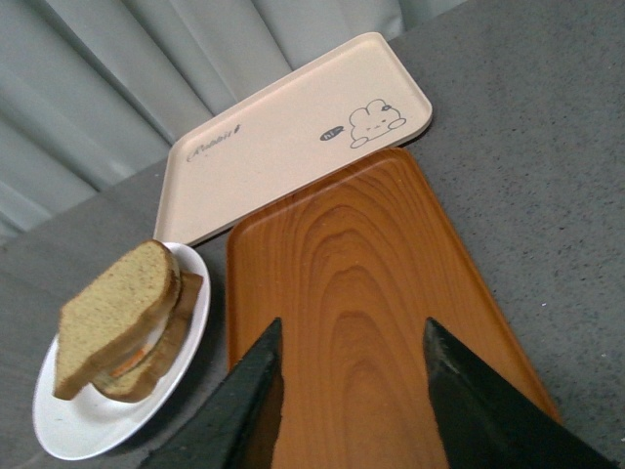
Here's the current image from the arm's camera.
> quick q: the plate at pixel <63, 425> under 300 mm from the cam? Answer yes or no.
No
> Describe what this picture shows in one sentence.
A gripper's two dark fingers reach over a brown wood-grain tray on a dark grey surface, with a pale tray decorated with a cartoon rabbit, a sandwich on a white plate, and a grey curtain behind.
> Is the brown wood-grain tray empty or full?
Empty
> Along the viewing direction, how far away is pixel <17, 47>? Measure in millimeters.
522
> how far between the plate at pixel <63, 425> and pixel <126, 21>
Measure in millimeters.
494
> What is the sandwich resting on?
A white plate
